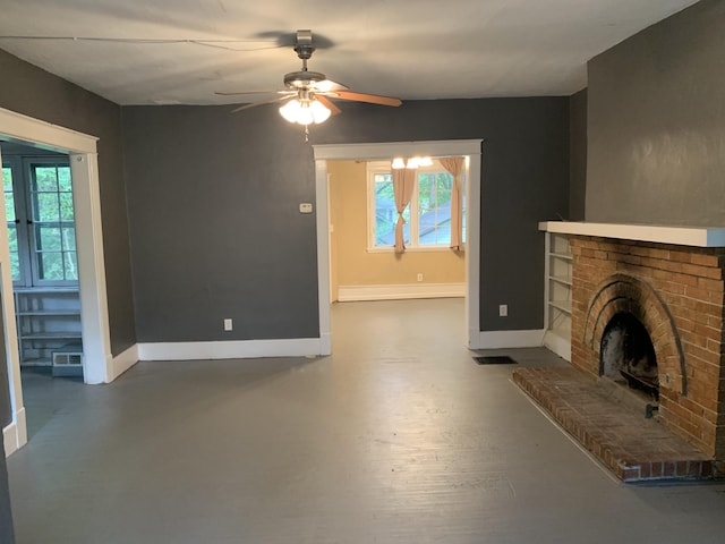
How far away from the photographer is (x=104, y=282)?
4480mm

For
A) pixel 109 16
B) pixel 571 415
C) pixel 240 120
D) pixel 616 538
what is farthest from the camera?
pixel 240 120

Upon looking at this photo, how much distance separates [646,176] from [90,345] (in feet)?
14.7

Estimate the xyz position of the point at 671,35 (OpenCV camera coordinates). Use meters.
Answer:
(1.79, -1.37, 2.98)

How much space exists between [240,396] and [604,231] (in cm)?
295

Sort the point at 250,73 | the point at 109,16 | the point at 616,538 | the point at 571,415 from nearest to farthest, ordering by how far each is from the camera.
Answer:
the point at 616,538, the point at 109,16, the point at 571,415, the point at 250,73

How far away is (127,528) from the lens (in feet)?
7.81

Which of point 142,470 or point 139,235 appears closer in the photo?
point 142,470

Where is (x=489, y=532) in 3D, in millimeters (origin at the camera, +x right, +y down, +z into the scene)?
(571, 1165, 2299)

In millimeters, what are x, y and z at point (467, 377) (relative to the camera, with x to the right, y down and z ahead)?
(896, 906, 4387)

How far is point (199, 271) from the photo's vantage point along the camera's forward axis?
201 inches

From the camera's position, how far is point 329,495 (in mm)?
2625

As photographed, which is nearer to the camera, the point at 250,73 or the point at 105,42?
the point at 105,42

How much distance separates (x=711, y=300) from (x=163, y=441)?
3.27m

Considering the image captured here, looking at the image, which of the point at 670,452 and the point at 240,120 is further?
the point at 240,120

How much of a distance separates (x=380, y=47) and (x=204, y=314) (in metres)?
3.11

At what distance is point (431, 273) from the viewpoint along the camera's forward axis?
8.34m

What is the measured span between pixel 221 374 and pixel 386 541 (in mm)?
2792

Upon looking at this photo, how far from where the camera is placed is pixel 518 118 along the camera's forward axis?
5027mm

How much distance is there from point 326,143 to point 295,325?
1.84m

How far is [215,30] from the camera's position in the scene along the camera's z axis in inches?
117

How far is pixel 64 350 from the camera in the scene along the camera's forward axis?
4.71 metres

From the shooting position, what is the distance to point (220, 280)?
5.12 metres
